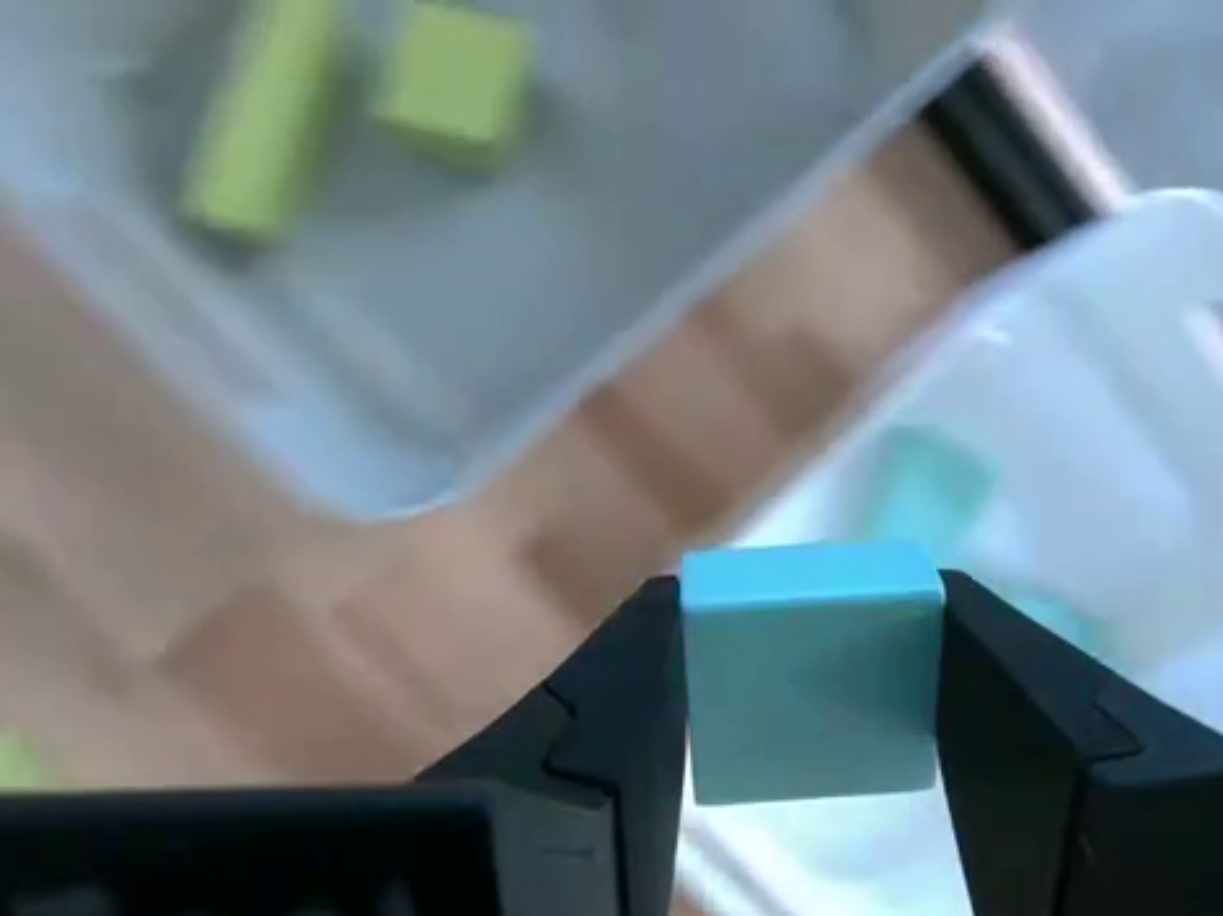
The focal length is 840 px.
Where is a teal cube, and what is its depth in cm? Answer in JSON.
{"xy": [813, 658], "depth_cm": 9.3}
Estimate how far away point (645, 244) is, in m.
0.25
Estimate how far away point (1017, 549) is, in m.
0.28
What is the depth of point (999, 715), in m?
0.07
